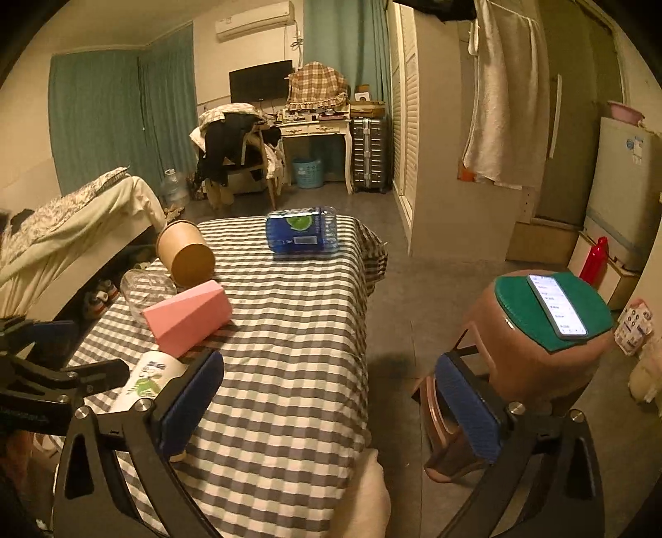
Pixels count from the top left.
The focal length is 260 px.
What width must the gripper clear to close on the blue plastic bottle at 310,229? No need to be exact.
7 cm
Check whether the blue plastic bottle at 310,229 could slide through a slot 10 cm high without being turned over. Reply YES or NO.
YES
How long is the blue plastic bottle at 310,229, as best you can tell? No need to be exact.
11 cm
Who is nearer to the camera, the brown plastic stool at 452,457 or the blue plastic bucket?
the brown plastic stool
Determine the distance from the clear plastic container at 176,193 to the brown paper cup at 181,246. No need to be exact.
265 cm
